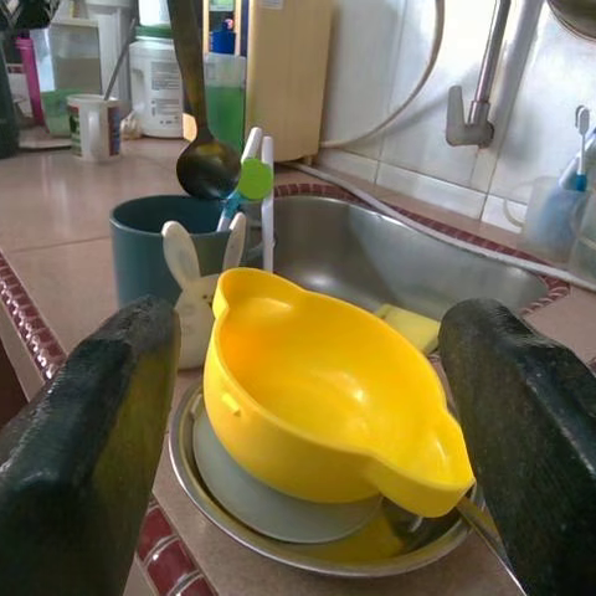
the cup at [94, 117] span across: 7.3 centimeters
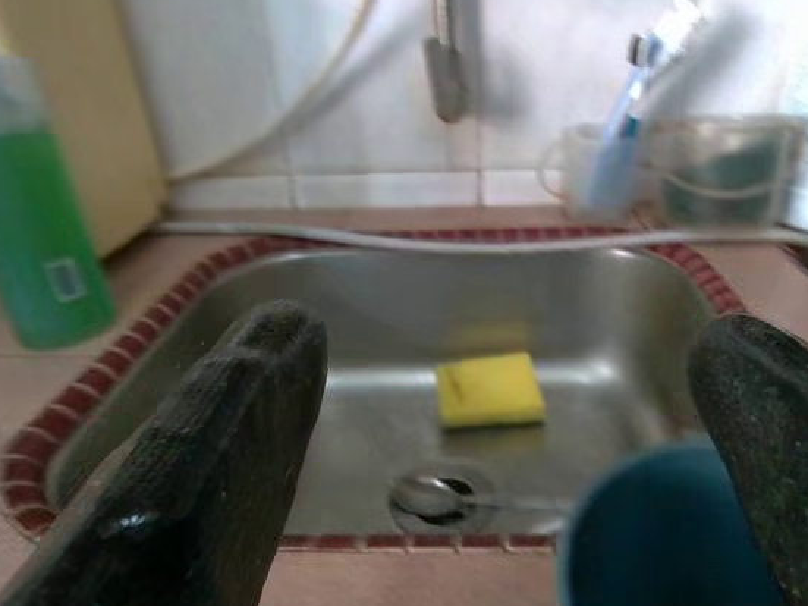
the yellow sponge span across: 9.1 centimeters
